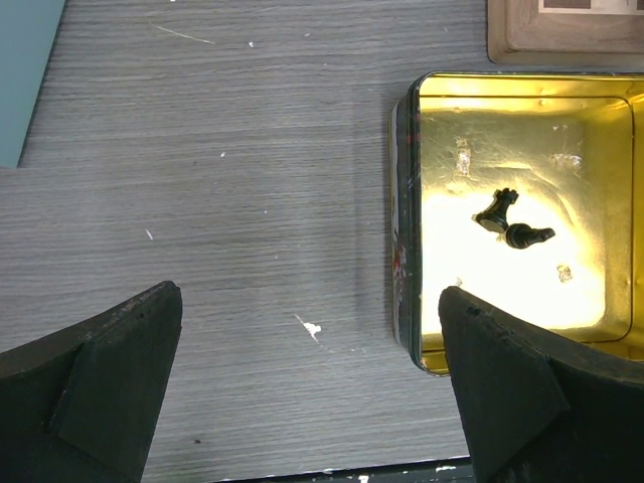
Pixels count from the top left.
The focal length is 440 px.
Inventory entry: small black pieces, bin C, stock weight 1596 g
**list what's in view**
gold-lined tin, two small black pieces, grey wood-grain surface, brown rounded-corner object, blue-grey flat object, black gripper fingers

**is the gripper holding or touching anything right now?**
It isn't holding anything; the fingers are open with nothing between them.

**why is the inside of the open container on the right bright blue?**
It isn't blue, the inside is a shiny gold-yellow.

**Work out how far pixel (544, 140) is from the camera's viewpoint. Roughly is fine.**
295 millimetres

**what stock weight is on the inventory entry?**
1596 g

